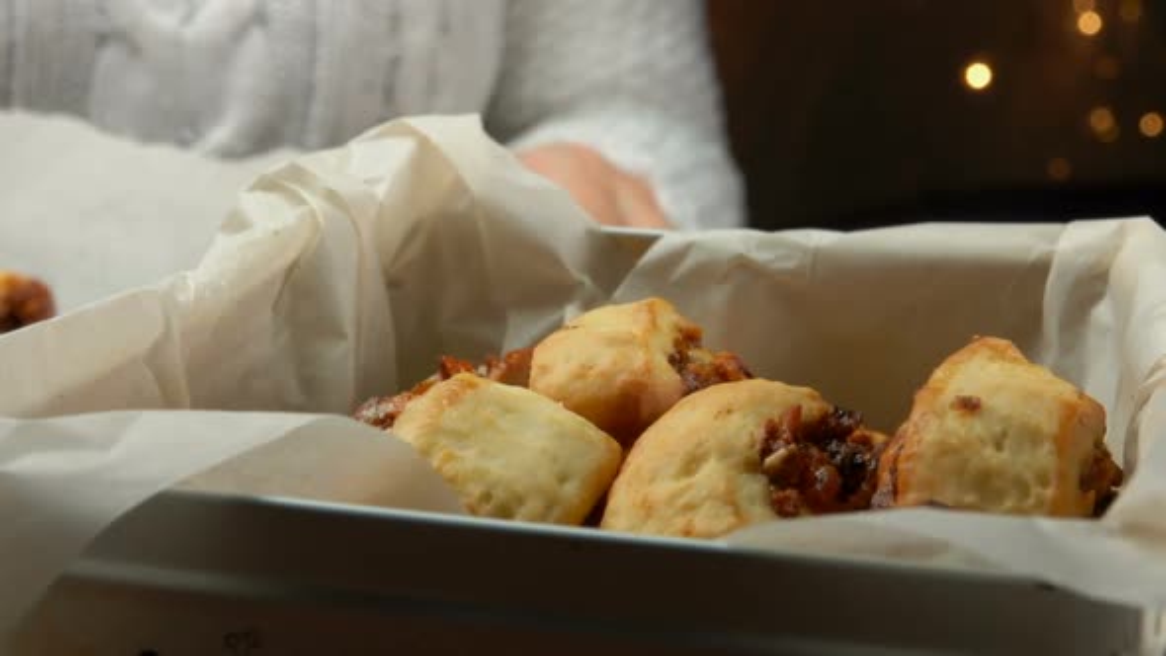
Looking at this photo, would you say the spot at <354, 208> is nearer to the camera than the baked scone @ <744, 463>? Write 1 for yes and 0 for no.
0
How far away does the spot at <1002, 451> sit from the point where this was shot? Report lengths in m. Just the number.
0.470
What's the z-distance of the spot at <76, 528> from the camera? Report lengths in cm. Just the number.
45.1
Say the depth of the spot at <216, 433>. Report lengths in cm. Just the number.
46.3
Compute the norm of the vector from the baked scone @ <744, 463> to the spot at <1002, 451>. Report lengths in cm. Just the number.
5.6
